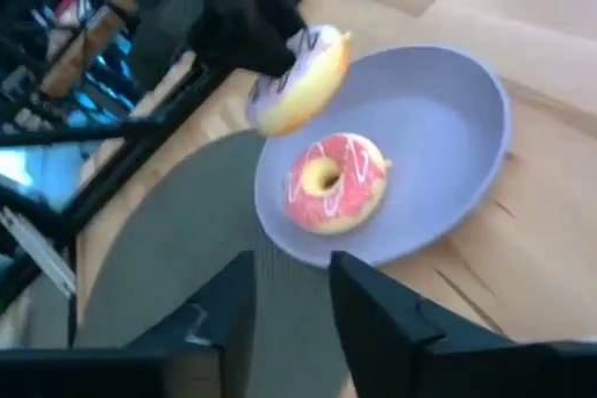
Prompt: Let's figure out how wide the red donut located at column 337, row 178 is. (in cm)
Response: 8.0

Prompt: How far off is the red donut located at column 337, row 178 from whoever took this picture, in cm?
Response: 28.7

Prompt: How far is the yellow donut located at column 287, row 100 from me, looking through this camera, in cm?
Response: 24.0

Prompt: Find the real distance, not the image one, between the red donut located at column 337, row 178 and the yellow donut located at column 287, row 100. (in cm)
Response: 7.7

